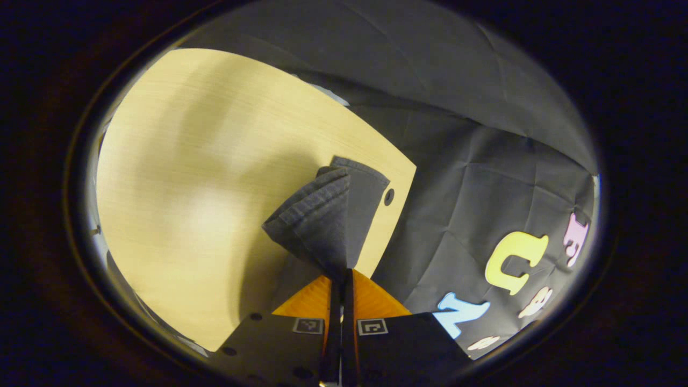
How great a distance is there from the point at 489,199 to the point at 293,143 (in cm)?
91.6

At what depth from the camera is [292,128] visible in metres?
0.248

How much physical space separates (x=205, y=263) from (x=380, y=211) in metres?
0.521

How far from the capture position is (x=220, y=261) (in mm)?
220

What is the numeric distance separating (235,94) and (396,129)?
40.88 inches

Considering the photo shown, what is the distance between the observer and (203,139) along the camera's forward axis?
15.6 cm

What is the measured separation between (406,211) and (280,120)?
2.586 feet

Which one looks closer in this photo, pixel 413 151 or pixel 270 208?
pixel 270 208

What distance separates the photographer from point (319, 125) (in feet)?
0.922

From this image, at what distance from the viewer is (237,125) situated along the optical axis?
18.4cm

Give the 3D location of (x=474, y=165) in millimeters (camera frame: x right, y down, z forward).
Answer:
(708, -196, 720)

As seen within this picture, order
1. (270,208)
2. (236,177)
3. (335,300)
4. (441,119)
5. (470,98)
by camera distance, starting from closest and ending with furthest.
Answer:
(335,300), (236,177), (270,208), (470,98), (441,119)

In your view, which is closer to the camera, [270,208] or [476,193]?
[270,208]

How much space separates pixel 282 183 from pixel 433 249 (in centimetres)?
78.9

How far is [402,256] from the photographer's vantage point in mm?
807

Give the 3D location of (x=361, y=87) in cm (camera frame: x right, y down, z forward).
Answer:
(11.9, -81.3, 91.3)

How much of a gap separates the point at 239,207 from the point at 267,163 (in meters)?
0.089

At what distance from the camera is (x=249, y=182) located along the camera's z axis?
22.9cm

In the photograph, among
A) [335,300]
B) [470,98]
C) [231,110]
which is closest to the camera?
[335,300]

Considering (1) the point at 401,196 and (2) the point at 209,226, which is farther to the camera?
(1) the point at 401,196

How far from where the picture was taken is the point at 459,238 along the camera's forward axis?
26.95 inches

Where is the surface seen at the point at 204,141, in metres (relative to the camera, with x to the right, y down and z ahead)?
(-0.180, -0.082, 0.158)

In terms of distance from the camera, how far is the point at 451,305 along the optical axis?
23.37 inches
